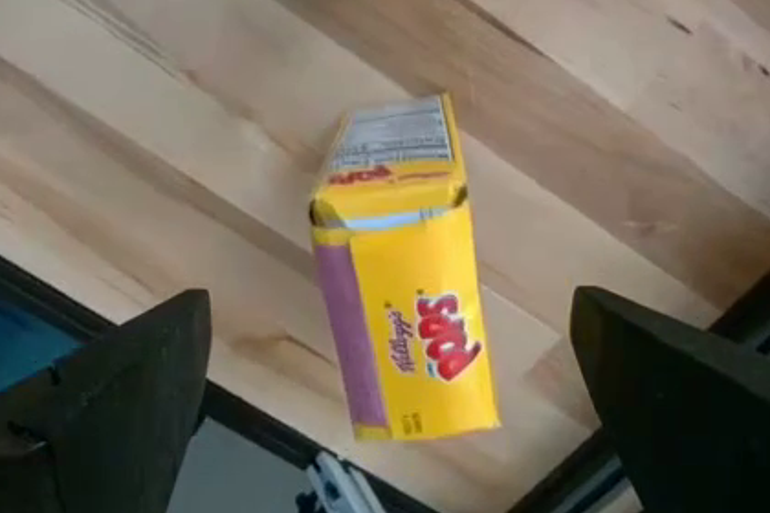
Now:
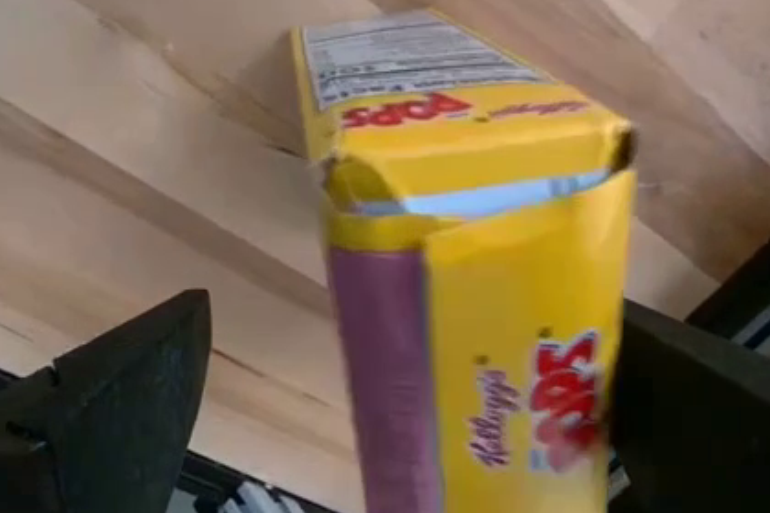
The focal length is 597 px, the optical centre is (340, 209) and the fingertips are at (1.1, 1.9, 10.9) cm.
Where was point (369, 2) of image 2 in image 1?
[404, 91]
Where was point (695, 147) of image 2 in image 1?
[680, 194]
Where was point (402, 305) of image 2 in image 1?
[346, 276]
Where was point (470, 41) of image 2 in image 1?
[440, 125]
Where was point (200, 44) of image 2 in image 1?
[289, 122]
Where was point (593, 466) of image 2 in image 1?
[478, 380]
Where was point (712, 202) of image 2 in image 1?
[704, 240]
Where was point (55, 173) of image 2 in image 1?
[191, 207]
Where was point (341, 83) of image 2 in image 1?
[340, 158]
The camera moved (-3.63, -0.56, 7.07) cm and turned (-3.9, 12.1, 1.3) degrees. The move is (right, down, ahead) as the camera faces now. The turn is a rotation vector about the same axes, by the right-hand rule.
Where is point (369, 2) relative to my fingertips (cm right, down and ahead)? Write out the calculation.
Same point in image 1: (404, 91)
Lens distortion: small
Without the rotation = (404, 91) rotated by (3.9, -12.1, -1.3) degrees = (274, 48)
Disparity in x = 274 - 369 = -95 px
Pixels from centre = 274 - 340 = -66 px
Depth = (focal length × move right - pixels from centre × move ahead) / disparity = (597 × (-3.63) - (-66) × 7.07) / (-95) = (-2167.11 - (-466.62)) / (-95) = -1700.49 / (-95) = 17.9 cm
Right of the camera = (x - centre x) × depth / focal length = (369 - 340) × 17.9 / 597 = 0.9 cm
Down from the camera = (y - centre y) × depth / focal length = (2 - 209) × 17.9 / 597 = -6.2 cm
From the fingertips = (right, down, depth) - fingertips = (0.9, -6.2, 17.9) - (1.1, 1.9, 10.9) = (-0.2, -8.1, 7.0) cm
Would closing now pinch that exact spot? no
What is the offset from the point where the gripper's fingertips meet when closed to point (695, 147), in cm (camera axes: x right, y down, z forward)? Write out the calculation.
Same point in image 1: (680, 194)
Lens distortion: small
Without the rotation = (680, 194) rotated by (3.9, -12.1, -1.3) degrees = (529, 150)
Disparity in x = 529 - 695 = -166 px
Pixels from centre = 529 - 340 = 189 px
Depth = (focal length × move right - pixels from centre × move ahead) / disparity = (597 × (-3.63) - 189 × 7.07) / (-166) = (-2167.11 - 1336.23) / (-166) = -3503.34 / (-166) = 21.1 cm
Right of the camera ≈ 12.7 cm
Down from the camera ≈ -2.2 cm
From the fingertips = (right, down, depth) - fingertips = (12.7, -2.2, 21.1) - (1.1, 1.9, 10.9) = (11.6, -4.1, 10.2) cm
Would closing now pinch that exact spot? no
